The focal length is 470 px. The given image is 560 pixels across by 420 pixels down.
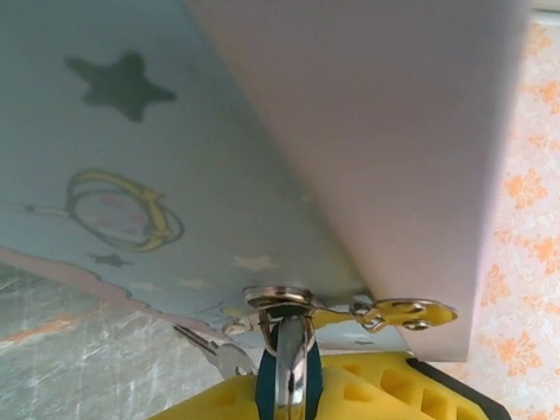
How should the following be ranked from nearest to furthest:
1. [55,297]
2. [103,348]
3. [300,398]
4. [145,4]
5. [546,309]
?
[145,4] → [300,398] → [55,297] → [103,348] → [546,309]

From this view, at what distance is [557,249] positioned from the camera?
1.974 feet

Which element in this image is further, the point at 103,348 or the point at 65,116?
the point at 103,348

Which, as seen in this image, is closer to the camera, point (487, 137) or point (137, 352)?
point (487, 137)

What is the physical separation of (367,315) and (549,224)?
629mm

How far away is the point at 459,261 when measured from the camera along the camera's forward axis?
0.209 feet

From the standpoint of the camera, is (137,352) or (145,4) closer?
(145,4)

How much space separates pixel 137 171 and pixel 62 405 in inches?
6.01

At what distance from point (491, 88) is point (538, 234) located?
26.21 inches

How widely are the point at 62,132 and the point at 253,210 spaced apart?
0.071 ft

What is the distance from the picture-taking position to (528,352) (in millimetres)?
584

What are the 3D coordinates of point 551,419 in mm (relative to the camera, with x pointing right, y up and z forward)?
(332, -257, 557)

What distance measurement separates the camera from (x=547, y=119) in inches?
25.48

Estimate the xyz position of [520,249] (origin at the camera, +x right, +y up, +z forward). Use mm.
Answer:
(321, -53, 619)

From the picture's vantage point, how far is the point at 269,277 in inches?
2.88

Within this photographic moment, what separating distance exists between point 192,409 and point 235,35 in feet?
0.204

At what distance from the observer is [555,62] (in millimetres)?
660

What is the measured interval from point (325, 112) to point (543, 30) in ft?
2.565

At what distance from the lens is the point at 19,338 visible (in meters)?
0.142

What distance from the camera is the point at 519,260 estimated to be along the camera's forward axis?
616 millimetres

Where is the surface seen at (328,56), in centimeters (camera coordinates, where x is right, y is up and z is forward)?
(0.4, 1.1, 3.5)

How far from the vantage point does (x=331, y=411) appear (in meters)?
0.074

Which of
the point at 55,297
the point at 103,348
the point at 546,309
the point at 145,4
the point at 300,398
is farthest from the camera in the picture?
the point at 546,309
